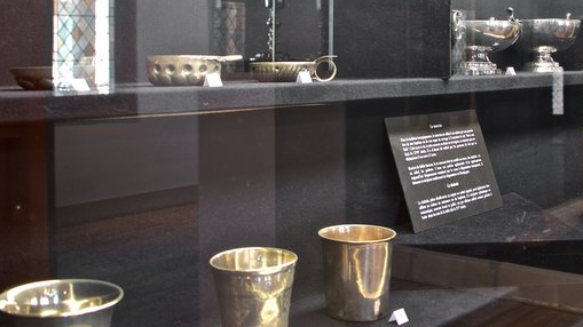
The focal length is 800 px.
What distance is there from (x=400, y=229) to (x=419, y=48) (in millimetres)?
181

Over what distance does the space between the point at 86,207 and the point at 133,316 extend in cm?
8

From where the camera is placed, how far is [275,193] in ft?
2.06

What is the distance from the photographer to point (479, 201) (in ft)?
2.90

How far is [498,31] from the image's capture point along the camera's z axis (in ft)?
2.94

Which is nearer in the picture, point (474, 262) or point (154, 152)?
point (154, 152)

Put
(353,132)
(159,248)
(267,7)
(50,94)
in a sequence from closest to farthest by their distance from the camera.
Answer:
(50,94) < (159,248) < (267,7) < (353,132)

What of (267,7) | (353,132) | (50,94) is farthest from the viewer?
(353,132)

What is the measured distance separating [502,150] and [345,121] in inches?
9.9

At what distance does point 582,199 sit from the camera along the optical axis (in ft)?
3.26

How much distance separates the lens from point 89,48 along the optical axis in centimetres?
44

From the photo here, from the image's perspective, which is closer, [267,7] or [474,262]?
[267,7]

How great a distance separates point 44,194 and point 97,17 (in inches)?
4.1

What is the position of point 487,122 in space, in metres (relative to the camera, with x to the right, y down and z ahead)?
(0.22, -0.05, 0.89)

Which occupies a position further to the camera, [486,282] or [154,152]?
[486,282]

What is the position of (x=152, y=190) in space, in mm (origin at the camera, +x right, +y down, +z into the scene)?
(-82, 16, 487)

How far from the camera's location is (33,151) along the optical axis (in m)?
0.40

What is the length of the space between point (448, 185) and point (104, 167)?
0.51 metres

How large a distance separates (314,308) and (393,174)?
18cm

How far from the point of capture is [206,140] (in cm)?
54

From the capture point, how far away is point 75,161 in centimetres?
42

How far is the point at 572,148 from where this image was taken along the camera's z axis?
1.01m

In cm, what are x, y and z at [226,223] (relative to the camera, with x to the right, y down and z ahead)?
(-5, 4, 58)
